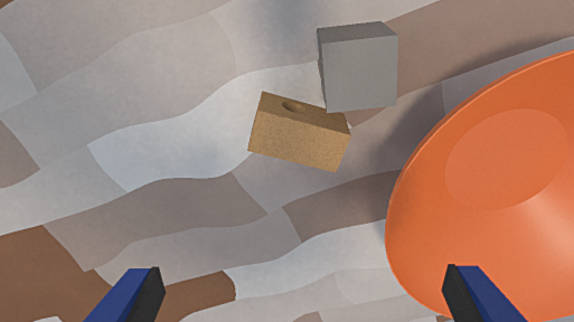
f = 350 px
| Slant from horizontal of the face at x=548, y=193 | 33° |
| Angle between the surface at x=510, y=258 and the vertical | 50° |
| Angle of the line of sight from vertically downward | 32° |
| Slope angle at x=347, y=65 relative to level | 0° |
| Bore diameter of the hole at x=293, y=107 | 2 cm |
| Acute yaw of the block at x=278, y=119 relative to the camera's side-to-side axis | 16° |
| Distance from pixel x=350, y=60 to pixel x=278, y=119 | 6 cm |
